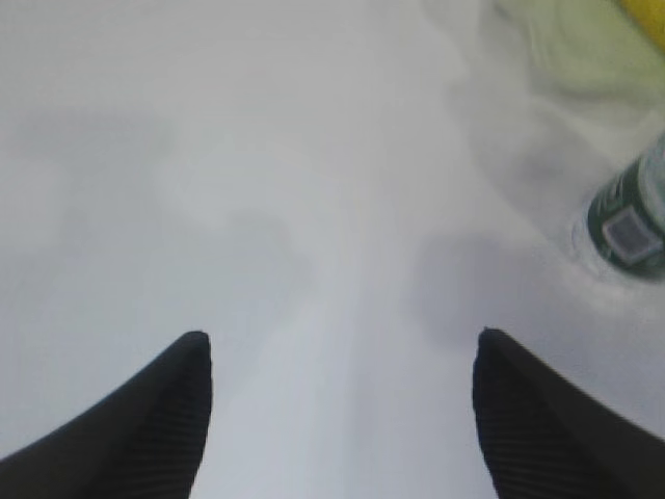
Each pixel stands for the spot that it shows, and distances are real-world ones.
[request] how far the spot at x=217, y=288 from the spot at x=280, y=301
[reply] 3.7 cm
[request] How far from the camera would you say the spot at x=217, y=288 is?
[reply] 29.4 cm
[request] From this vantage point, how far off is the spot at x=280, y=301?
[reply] 28.9 cm
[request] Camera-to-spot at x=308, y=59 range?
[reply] 33.9 cm
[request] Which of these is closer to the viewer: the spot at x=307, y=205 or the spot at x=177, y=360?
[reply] the spot at x=177, y=360
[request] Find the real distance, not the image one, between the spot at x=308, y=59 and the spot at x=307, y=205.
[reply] 10.3 cm
